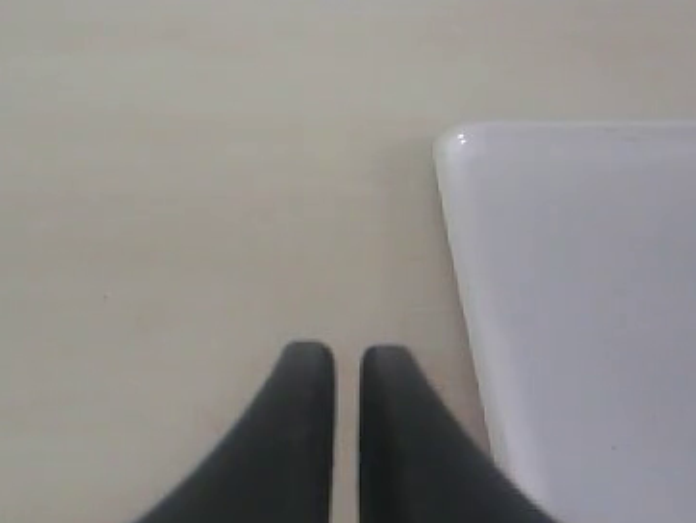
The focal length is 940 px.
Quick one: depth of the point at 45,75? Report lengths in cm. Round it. Depth: 54 cm.
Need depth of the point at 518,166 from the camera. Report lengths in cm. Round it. It's roughly 48 cm from the lens.
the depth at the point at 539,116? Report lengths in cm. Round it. Maybe 52 cm.
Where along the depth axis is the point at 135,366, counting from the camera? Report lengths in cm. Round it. That's 37 cm.
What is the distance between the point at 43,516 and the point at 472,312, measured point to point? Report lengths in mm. Looks like 179 mm.
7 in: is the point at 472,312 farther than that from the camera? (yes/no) Yes.
